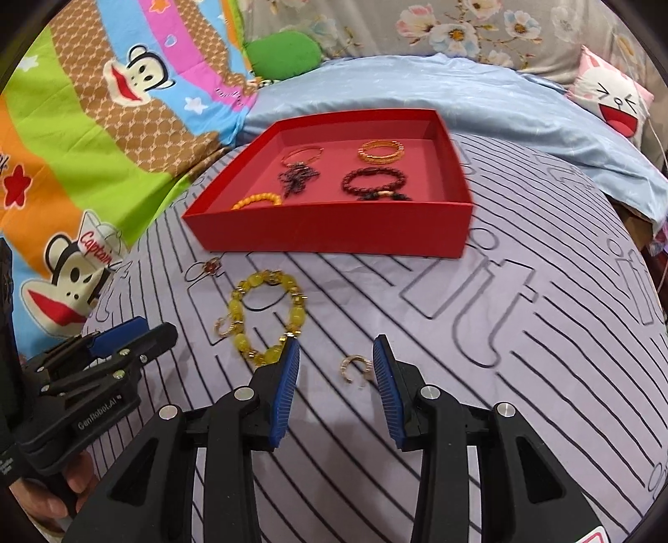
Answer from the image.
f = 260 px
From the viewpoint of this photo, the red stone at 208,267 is 22.7 centimeters away.
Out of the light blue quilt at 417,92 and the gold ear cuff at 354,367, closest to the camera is the gold ear cuff.
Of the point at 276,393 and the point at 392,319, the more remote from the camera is the point at 392,319.
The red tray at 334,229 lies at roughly 18.1 centimeters from the camera.
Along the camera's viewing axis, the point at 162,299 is 21.5 centimeters out.
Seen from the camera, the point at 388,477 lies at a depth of 10.5 centimeters.
